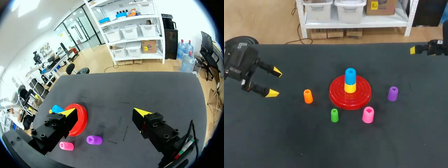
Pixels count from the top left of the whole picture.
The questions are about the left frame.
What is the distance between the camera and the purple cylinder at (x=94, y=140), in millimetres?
It's roughly 186 mm from the lens.
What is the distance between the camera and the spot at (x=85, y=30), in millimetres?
Approximately 2976 mm.
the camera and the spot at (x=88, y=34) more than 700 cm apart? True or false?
false
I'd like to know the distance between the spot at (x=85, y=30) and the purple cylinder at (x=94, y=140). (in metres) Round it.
approx 4.15 m
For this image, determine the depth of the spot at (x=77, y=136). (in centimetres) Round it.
That's 25 cm.
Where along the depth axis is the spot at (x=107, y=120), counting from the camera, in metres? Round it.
Maybe 0.27 m.
